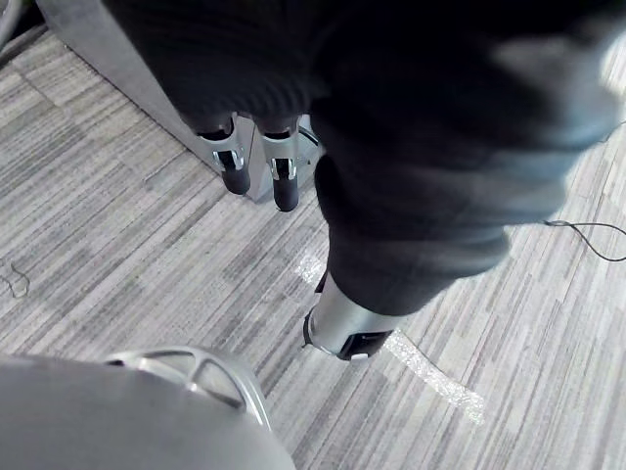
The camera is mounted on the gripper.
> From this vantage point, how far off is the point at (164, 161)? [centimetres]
63.3 centimetres
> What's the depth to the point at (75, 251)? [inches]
21.7 inches
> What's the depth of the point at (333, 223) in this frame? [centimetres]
7.7 centimetres
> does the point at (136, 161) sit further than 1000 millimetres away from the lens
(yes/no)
no
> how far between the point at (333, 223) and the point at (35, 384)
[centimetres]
17.7 centimetres
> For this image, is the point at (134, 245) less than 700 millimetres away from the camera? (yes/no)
yes
